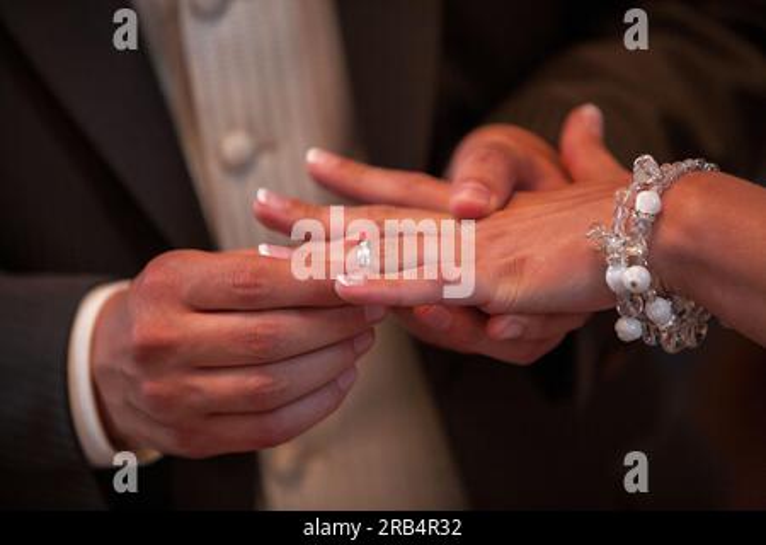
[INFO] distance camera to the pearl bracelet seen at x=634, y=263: 22.9 inches
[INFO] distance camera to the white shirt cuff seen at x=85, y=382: 24.4 inches
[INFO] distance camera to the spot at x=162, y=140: 26.1 inches
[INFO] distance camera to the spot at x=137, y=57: 25.9 inches
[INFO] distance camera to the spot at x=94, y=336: 24.6 inches
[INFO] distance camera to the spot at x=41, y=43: 25.4 inches
